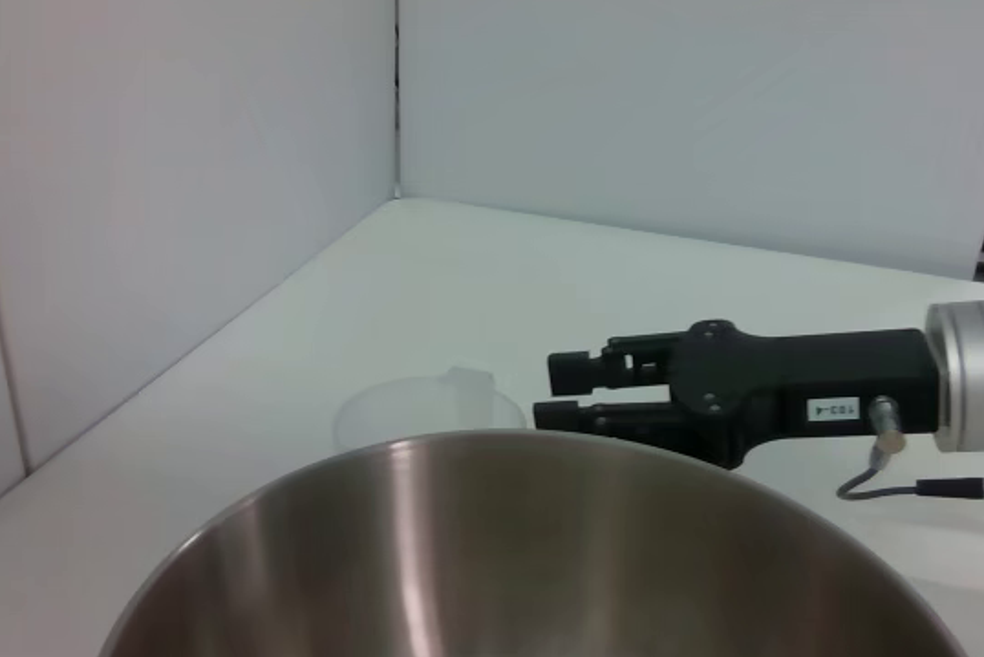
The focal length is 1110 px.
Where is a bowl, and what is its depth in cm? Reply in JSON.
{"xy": [608, 573], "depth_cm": 38.7}
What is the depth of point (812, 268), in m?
0.719
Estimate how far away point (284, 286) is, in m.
0.685
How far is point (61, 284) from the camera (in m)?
0.498
